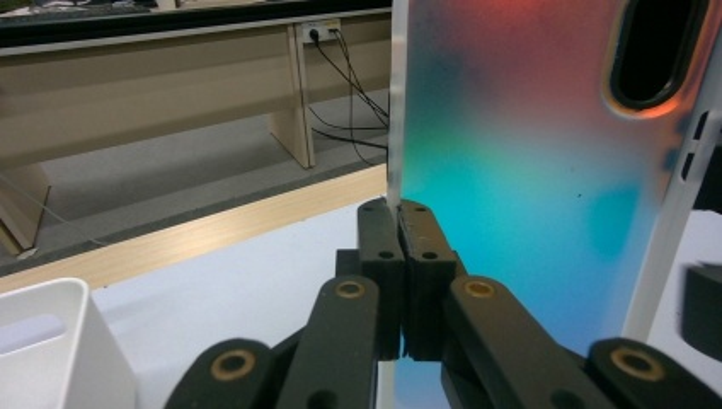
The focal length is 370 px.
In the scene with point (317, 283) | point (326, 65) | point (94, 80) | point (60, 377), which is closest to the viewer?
point (60, 377)

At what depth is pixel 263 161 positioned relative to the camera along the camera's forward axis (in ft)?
6.658

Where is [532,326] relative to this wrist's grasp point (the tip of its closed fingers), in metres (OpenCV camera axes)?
(0.018, 0.012, -0.055)

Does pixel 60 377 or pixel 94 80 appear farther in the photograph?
pixel 94 80

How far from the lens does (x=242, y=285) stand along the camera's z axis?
342mm

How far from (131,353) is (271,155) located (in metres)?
1.861

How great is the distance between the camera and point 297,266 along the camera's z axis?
14.23 inches

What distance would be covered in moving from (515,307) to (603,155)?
0.259 ft

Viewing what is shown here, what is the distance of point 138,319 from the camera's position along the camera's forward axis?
0.312 m

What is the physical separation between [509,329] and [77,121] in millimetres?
1702

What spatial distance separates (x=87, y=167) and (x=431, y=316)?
2.464 metres

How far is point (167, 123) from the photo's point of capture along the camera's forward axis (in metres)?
1.521

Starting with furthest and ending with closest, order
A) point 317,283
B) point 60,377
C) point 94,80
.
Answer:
point 94,80 → point 317,283 → point 60,377

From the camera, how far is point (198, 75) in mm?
1485

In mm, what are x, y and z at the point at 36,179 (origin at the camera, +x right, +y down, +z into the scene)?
(-1515, -117, 1713)

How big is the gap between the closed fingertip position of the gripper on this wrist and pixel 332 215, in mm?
318

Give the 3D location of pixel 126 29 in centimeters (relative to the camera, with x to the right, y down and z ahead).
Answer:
(-60.2, -45.1, 94.4)

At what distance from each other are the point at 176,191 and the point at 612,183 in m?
1.944

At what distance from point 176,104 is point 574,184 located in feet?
5.428

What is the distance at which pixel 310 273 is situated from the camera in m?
0.354

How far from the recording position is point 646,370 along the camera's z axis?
5.3 centimetres

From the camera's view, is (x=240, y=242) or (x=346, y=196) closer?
(x=240, y=242)

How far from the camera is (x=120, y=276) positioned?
384 mm

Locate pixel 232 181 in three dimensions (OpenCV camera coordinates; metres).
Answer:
(-0.647, -0.118, 1.865)

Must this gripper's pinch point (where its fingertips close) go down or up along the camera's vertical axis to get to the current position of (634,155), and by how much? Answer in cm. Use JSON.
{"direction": "up", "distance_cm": 2.3}

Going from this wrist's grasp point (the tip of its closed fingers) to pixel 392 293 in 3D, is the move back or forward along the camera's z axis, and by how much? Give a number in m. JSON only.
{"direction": "back", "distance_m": 0.035}

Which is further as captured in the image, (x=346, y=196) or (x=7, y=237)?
(x=7, y=237)
